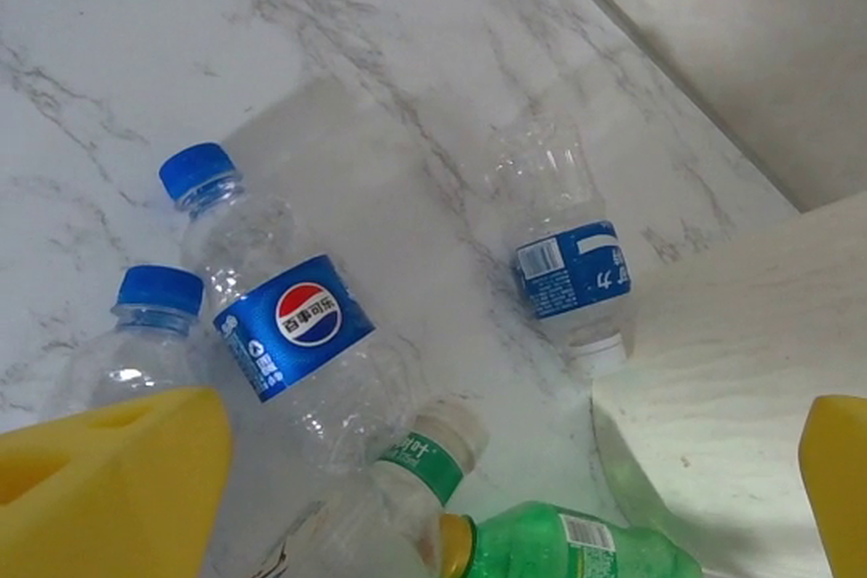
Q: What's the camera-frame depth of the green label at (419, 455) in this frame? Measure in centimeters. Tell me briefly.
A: Estimated at 29.3 cm.
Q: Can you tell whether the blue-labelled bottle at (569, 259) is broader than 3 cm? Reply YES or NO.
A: YES.
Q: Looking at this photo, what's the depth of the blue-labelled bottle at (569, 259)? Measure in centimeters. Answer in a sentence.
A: It's 36.4 cm away.
